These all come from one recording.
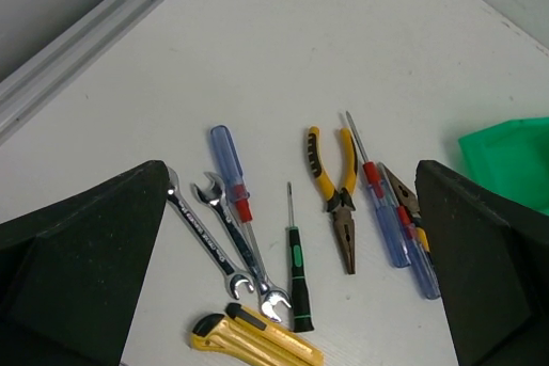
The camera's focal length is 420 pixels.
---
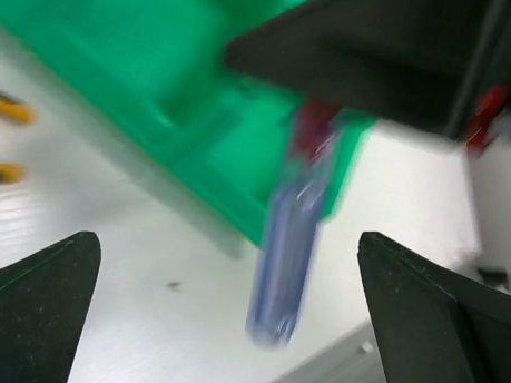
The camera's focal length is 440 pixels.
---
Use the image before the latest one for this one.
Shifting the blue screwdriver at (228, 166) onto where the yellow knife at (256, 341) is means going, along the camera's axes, 3.5 cm right, 15.1 cm down and 5.4 cm back.
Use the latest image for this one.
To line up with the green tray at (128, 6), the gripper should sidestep left.
